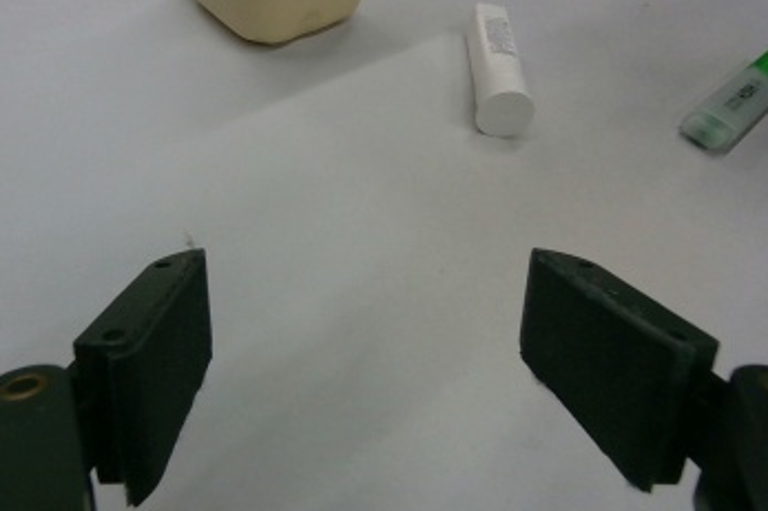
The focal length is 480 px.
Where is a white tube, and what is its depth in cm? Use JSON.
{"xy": [501, 96], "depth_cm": 22.3}
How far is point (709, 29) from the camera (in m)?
0.335
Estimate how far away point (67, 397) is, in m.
0.063
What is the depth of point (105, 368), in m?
0.066
